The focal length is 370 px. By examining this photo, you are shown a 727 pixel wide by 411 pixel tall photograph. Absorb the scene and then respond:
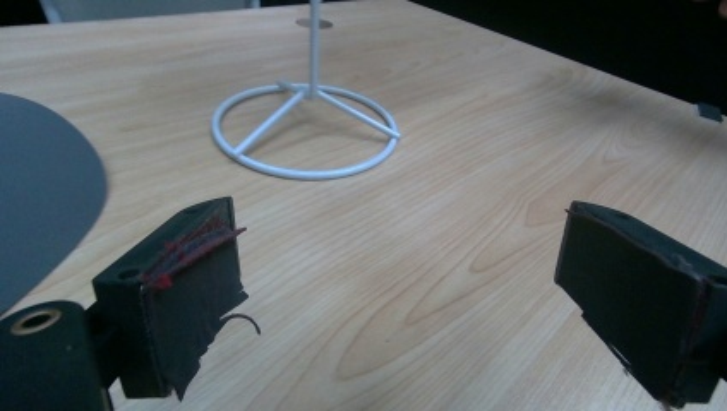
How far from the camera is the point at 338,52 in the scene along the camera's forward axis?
1.381 ft

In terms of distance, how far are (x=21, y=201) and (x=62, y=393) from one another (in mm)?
173

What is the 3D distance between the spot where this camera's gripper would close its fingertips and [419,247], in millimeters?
92

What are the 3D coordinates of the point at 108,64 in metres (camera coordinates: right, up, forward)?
(-0.228, 0.128, 0.331)

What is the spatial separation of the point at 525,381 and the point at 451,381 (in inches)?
1.23

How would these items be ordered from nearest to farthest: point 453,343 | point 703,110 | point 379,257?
1. point 453,343
2. point 379,257
3. point 703,110

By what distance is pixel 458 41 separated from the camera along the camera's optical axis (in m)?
0.508

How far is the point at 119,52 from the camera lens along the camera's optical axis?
0.353 metres

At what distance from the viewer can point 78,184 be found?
19.4cm

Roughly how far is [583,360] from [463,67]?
0.353 meters

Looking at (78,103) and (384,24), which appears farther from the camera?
(384,24)

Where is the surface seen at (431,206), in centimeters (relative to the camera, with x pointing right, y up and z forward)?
(4.2, 0.0, 23.0)

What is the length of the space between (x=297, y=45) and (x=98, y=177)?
0.931 feet

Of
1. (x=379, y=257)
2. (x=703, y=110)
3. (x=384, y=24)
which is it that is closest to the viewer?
(x=379, y=257)

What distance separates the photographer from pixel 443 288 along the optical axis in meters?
0.182

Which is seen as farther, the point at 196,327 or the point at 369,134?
the point at 369,134

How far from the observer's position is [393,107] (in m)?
0.330

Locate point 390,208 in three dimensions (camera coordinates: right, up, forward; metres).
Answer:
(0.016, -0.001, 0.224)

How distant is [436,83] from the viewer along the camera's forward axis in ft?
1.259

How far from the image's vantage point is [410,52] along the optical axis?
45.1 cm

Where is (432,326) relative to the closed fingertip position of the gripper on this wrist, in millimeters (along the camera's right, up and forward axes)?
(21, -46, 52)

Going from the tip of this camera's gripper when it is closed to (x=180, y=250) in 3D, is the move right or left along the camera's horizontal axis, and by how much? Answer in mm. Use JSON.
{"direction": "left", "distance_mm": 45}

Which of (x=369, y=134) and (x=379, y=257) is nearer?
(x=379, y=257)

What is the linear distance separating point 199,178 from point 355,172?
9.6 cm

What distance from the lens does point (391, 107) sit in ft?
1.082

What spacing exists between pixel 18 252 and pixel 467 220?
0.221m

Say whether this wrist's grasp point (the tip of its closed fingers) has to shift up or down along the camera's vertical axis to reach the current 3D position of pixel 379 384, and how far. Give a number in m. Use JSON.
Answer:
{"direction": "down", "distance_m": 0.062}
